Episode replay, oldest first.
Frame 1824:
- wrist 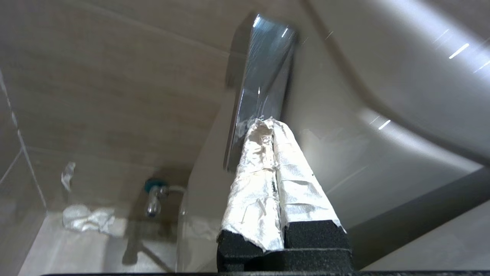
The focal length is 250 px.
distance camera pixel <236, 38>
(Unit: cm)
41.8 cm
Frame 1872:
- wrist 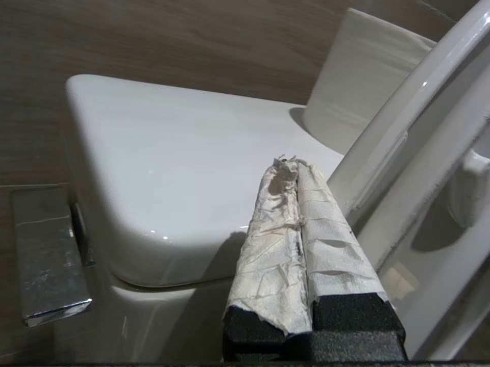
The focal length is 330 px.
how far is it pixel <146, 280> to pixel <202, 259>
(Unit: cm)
2.6 cm
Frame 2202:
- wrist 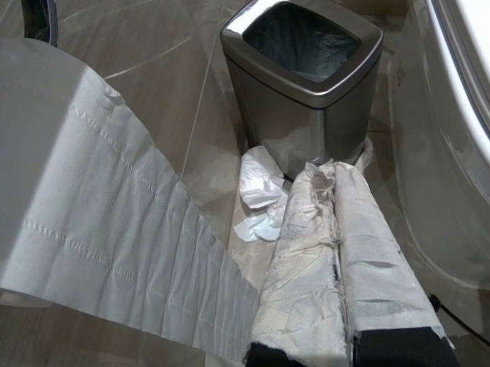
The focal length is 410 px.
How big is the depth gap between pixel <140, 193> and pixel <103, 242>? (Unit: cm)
3.4 cm
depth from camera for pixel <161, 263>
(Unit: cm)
26.8 cm
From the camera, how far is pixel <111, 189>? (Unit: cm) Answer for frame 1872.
15.8 cm
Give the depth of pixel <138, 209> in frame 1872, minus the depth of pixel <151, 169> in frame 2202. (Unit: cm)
-10.2 cm
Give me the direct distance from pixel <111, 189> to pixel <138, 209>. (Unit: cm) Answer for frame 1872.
1.8 cm
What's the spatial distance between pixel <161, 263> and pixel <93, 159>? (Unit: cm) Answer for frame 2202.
9.7 cm
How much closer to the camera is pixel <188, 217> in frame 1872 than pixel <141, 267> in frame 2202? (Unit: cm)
8.7 cm
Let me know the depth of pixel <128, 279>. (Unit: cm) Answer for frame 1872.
14.8 cm
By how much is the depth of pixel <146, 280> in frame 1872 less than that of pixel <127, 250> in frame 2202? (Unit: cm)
7.9 cm
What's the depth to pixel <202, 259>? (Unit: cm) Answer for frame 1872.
15.4 cm
